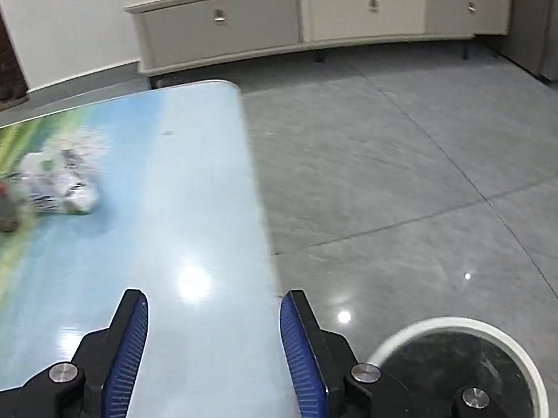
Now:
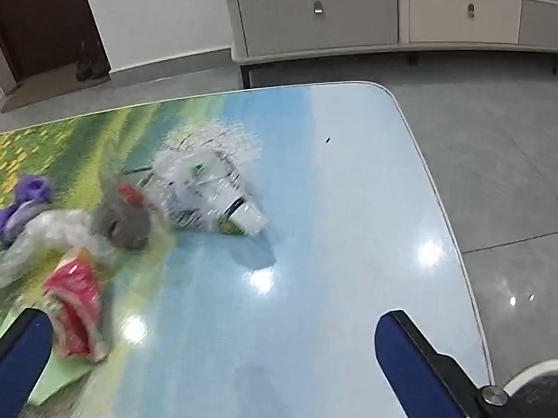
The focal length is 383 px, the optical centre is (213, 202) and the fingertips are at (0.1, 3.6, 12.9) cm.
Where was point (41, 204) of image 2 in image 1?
out of view
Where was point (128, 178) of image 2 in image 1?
[10, 180]
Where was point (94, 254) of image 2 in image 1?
out of view
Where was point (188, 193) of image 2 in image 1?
[43, 184]
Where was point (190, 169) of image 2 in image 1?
[40, 164]
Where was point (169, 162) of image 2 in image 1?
[29, 161]
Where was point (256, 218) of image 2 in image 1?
[89, 198]
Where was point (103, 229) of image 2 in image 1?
out of view
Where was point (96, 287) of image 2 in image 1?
out of view
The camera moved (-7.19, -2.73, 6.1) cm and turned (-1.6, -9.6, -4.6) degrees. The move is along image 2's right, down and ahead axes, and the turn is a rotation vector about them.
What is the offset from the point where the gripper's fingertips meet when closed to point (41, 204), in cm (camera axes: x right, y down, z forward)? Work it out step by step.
Match in image 1: out of view, so can't triangulate
Depth ≈ 28.8 cm
Right of the camera ≈ -14.0 cm
Down from the camera ≈ 0.1 cm
From the fingertips = (right, down, depth) - fingertips = (-14.0, 0.1, 28.8) - (0.1, 3.6, 12.9) = (-14.1, -3.5, 15.9) cm
Would closing now pinch that exact spot? no
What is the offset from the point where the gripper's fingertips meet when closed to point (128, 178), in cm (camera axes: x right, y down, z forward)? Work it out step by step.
Match in image 1: (10, 180)
Lens distortion: too large to triangulate
Depth ≈ 33.1 cm
Right of the camera ≈ -7.5 cm
Down from the camera ≈ -2.1 cm
From the fingertips = (right, down, depth) - fingertips = (-7.5, -2.1, 33.1) - (0.1, 3.6, 12.9) = (-7.6, -5.7, 20.2) cm
Would closing now pinch that exact spot? no
